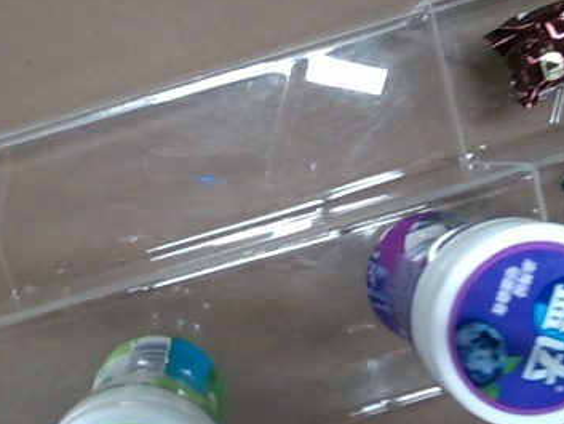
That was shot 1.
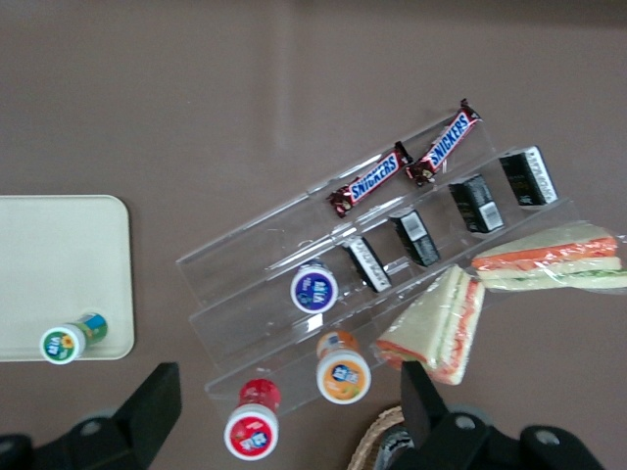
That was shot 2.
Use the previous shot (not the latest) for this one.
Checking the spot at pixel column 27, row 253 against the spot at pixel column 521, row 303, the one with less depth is the spot at pixel column 521, row 303.
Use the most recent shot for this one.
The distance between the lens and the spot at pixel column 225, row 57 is 58.7 centimetres.
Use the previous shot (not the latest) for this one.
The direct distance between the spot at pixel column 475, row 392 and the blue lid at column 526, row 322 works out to 2.2 centimetres.
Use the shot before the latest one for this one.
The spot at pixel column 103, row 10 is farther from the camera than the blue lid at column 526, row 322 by 15.3 centimetres.
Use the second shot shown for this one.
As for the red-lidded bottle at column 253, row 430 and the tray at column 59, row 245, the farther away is the tray.
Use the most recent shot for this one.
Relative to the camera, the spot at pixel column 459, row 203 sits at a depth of 50.7 centimetres.
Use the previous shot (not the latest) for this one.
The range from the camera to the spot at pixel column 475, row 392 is 16.3 centimetres.
